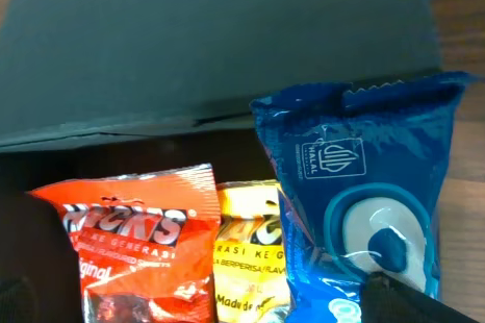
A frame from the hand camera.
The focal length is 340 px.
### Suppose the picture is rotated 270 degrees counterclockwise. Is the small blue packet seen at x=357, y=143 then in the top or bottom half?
Bottom

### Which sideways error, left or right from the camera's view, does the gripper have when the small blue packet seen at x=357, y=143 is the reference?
Left

